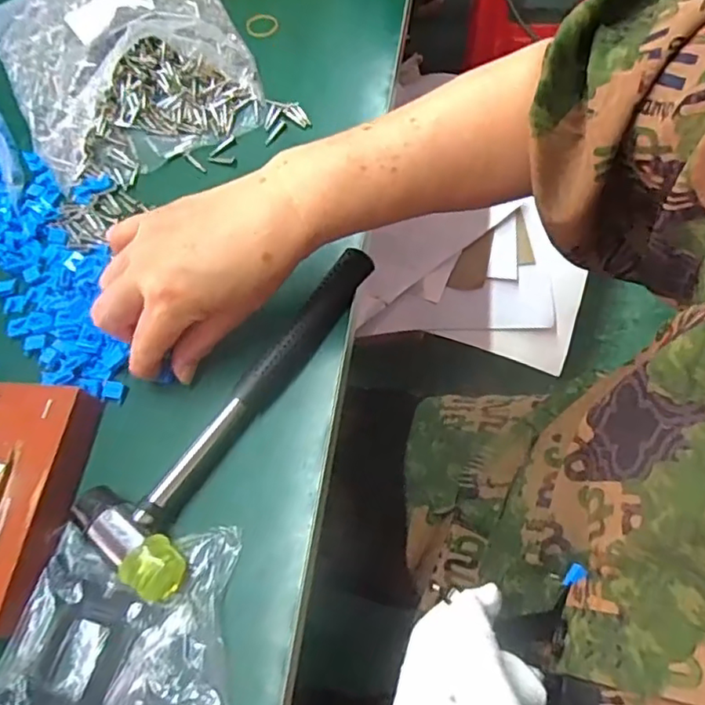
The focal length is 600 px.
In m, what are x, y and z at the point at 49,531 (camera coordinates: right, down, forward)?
(-0.178, 0.105, 0.380)

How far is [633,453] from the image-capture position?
0.268m

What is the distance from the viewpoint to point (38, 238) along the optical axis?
1.592 feet

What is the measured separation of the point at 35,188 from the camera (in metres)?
0.510

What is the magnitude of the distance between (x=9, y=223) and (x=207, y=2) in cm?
27.7

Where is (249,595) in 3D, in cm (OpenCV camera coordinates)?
(-5.5, 13.3, 34.7)

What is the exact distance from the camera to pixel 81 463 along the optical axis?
0.397 metres

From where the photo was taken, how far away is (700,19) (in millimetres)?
258

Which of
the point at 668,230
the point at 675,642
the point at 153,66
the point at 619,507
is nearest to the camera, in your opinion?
the point at 675,642

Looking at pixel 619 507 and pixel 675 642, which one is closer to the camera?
pixel 675 642

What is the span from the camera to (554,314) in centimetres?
95.4

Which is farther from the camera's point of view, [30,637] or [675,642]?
[30,637]

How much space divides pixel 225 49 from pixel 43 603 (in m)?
0.447

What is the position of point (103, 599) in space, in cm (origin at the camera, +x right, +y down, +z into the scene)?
(-13.9, 13.8, 36.2)

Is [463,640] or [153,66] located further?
[153,66]

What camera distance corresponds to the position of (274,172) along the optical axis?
1.172 feet

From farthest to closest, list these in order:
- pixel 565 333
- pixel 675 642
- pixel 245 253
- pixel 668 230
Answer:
pixel 565 333, pixel 245 253, pixel 668 230, pixel 675 642

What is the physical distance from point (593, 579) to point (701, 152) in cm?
19.9

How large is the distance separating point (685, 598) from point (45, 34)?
66.0 centimetres

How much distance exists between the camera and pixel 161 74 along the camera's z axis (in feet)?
1.788

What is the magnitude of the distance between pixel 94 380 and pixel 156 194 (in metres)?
0.165

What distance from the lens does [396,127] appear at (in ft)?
1.162

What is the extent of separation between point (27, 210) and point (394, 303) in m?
0.530
